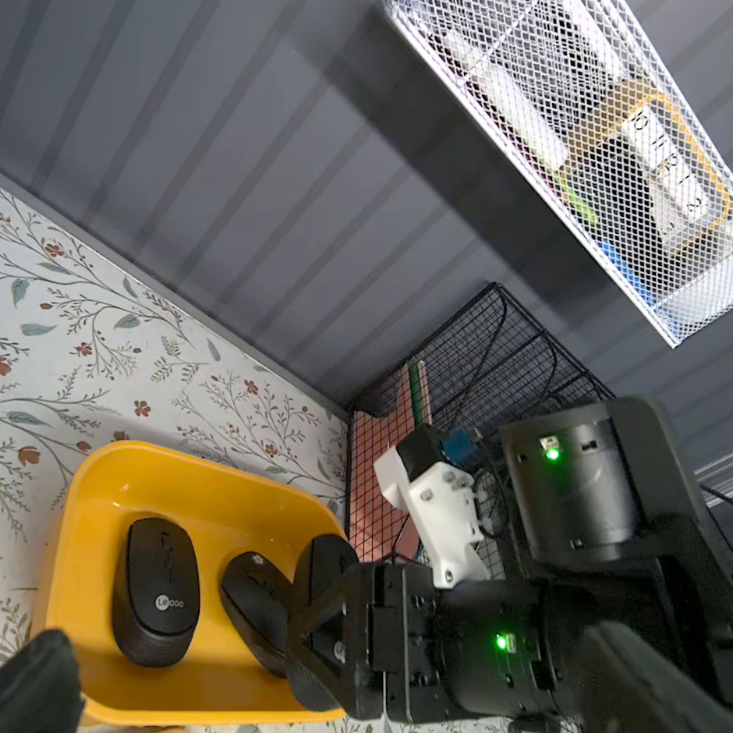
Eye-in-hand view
Query: width of the smaller black mouse near (156, 588)? Give it in m. Roughly is fine.
Result: Around 0.06 meters across.
Query: Estimate depth: the smaller black mouse near (156, 588). Give it in m. Roughly is fine.
Result: I'd say 0.36 meters.
